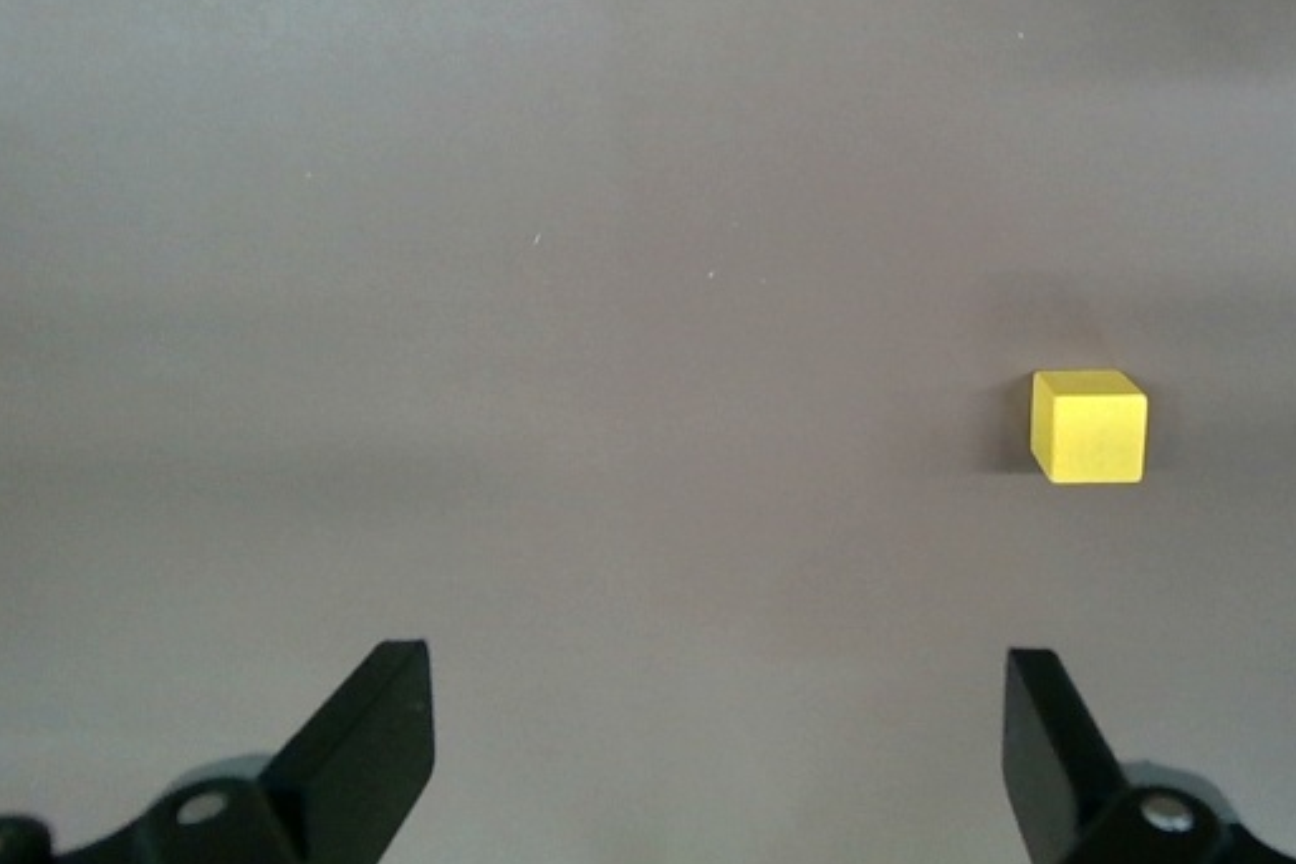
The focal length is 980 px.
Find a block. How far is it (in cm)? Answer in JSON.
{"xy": [1085, 413], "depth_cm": 51.5}
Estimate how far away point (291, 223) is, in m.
0.549
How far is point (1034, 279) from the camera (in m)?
0.548
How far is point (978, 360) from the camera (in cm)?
55.9
